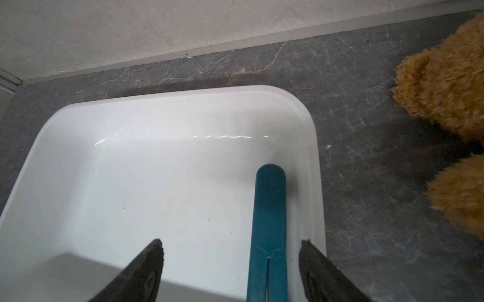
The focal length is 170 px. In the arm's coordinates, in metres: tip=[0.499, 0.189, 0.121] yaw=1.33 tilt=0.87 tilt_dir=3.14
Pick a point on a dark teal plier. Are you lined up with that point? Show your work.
Dark teal plier: at (268, 264)
Where the gripper would land if it went straight down: (253, 237)
Error right in the picture ~ 0.012 m
Error up in the picture ~ -0.021 m
Picture right, in the arm's axes = (cos(yaw), sin(yaw)) = (cos(1.33), sin(1.33)) = (0.238, 0.971)
Picture up, in the arm's axes = (-sin(yaw), cos(yaw)) = (-0.971, 0.238)
Move = error right * picture right + error up * picture up = 0.012 * (0.238, 0.971) + (-0.021) * (-0.971, 0.238) = (0.023, 0.007) m
Goal = tip + move = (0.499, 0.189) + (0.023, 0.007) = (0.522, 0.196) m
Distance to move = sqrt(0.023**2 + 0.007**2) = 0.024 m
Lined up (within 0.02 m)? 0.024 >= 0.02, so no
